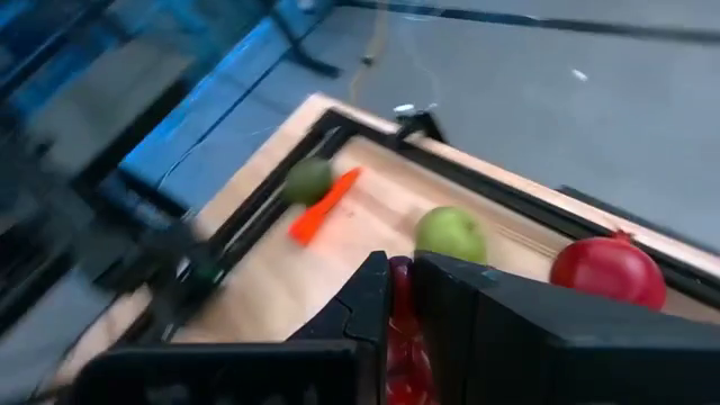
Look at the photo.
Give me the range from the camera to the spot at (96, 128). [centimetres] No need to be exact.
77 centimetres
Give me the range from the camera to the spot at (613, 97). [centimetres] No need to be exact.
143 centimetres
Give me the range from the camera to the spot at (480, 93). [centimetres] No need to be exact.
173 centimetres
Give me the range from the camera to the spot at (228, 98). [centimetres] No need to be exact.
277 centimetres
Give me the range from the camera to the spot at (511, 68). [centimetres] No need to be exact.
174 centimetres
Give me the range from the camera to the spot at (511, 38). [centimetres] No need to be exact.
185 centimetres
